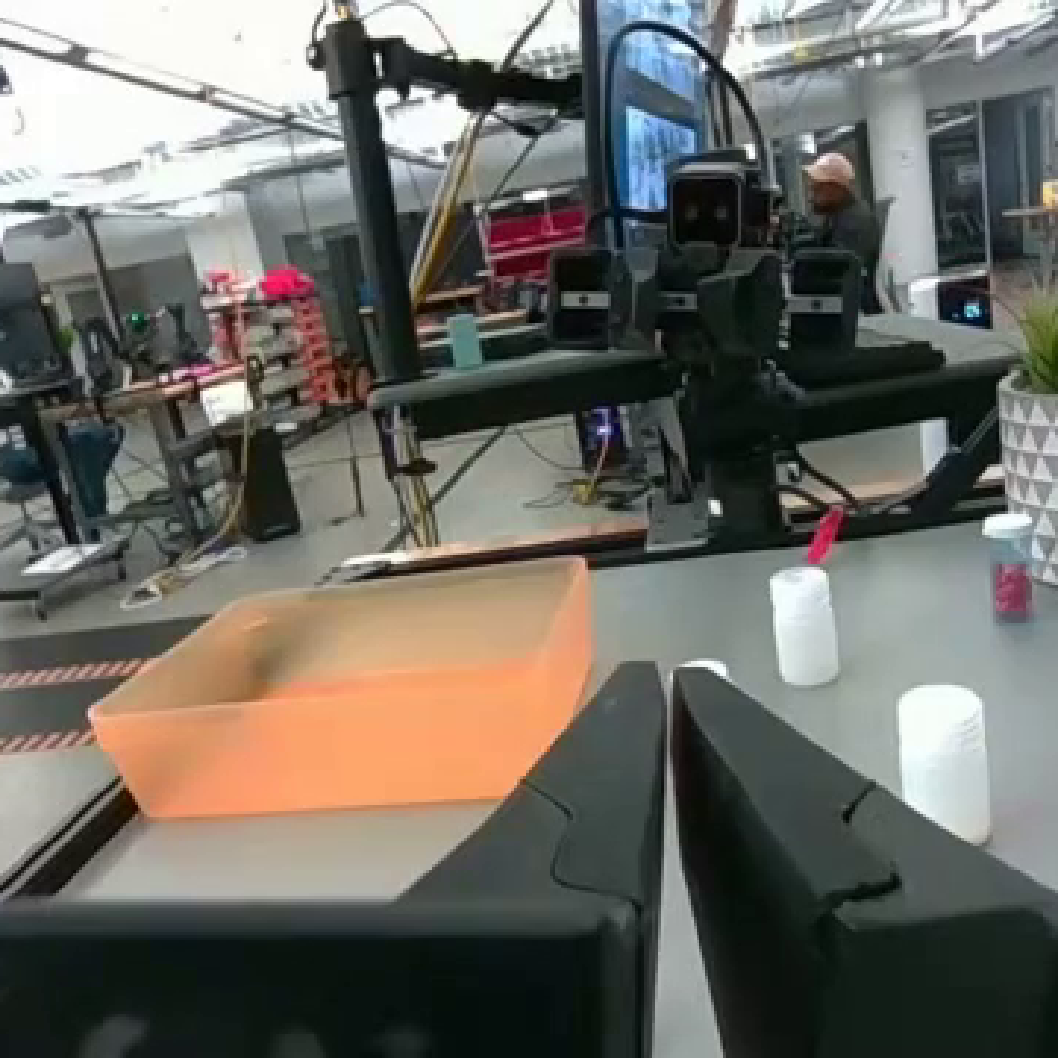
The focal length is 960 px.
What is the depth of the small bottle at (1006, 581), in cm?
52.5
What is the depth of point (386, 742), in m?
0.445
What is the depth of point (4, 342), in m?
3.549
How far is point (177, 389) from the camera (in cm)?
351.5
